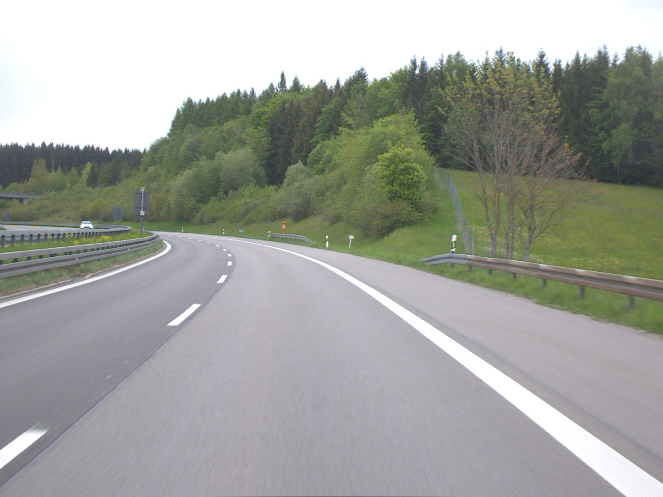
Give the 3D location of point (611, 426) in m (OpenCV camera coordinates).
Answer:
(2.15, 1.36, 10.93)

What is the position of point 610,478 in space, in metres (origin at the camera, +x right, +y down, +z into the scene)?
(1.70, 1.39, 8.67)

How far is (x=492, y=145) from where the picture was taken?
62.4 metres

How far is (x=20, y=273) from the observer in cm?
3306

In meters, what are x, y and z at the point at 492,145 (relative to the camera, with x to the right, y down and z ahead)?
(7.00, -4.42, 61.75)

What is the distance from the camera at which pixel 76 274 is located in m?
40.1

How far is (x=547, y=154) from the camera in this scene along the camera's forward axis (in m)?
58.9

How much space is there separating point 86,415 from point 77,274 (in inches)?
1154

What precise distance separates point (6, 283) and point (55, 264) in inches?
261

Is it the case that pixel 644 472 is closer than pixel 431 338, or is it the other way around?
pixel 644 472

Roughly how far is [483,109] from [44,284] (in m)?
31.2

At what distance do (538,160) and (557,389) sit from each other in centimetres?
4908

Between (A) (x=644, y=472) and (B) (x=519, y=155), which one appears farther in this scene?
(B) (x=519, y=155)

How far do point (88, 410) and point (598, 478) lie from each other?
486cm

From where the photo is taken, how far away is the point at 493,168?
62.9 metres

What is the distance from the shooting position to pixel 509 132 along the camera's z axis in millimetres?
62271

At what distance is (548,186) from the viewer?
59425 mm

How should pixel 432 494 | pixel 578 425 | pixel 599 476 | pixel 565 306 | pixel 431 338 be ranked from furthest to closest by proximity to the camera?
1. pixel 565 306
2. pixel 431 338
3. pixel 578 425
4. pixel 599 476
5. pixel 432 494

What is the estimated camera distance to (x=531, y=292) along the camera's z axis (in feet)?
107

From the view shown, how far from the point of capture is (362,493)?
820 cm

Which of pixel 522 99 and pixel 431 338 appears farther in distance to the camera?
pixel 522 99

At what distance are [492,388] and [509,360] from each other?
2.84 m

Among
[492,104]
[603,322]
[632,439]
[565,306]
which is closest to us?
[632,439]
